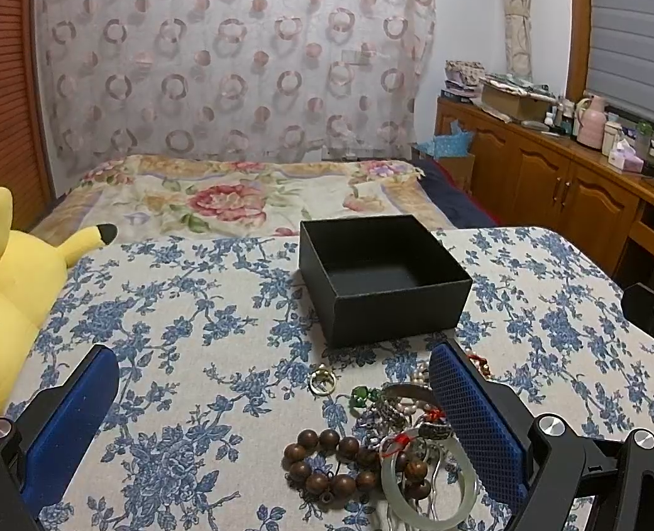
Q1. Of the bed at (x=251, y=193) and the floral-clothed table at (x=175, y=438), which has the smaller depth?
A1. It's the floral-clothed table.

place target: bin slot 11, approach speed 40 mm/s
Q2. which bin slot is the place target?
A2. slot 11

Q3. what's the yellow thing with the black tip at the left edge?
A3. It looks like a yellow plush toy, partly out of frame.

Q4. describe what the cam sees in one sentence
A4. A gripper with blue pads is over a blue-and-white floral cloth holding an open black box and a pile of bracelets and beads, with a bed, a patterned curtain and a wooden cabinet behind.

